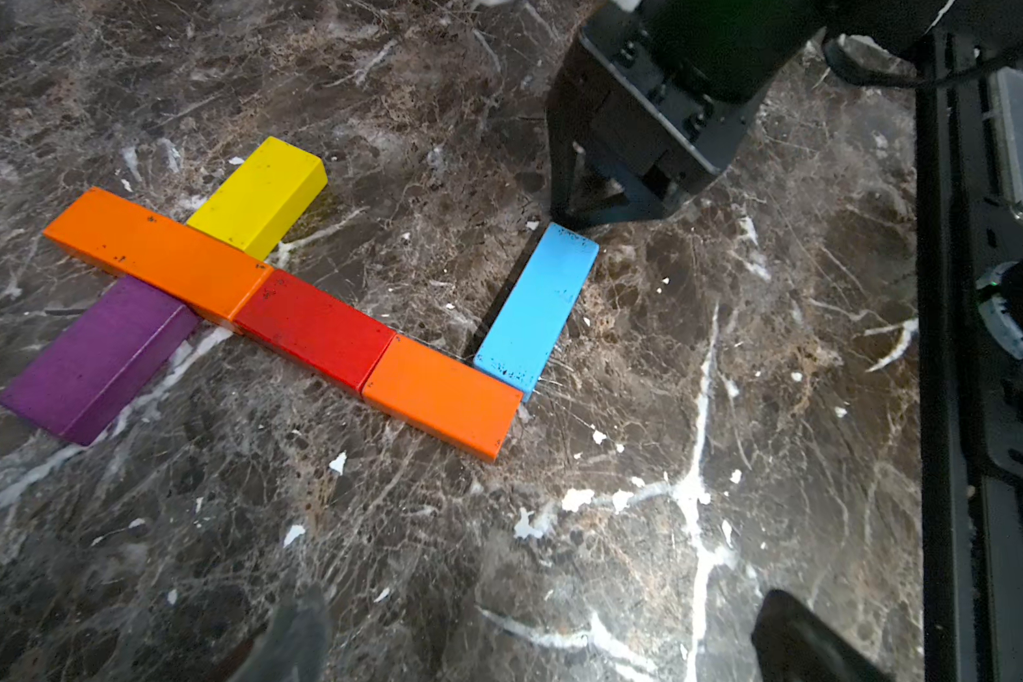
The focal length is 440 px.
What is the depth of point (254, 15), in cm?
27.2
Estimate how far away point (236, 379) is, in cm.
18.5
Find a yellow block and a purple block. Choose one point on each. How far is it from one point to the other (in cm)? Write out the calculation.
Yellow block: at (268, 191), depth ≈ 20.7 cm
Purple block: at (73, 389), depth ≈ 16.1 cm
Difference across the image ≈ 9.6 cm
Depth difference = 20.7 - 16.1 = 4.6 cm
Straight-line distance = √(difference across the image² + depth difference²) = √(9.6² + 4.6²) = 10.6 cm
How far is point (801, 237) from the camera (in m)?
0.271
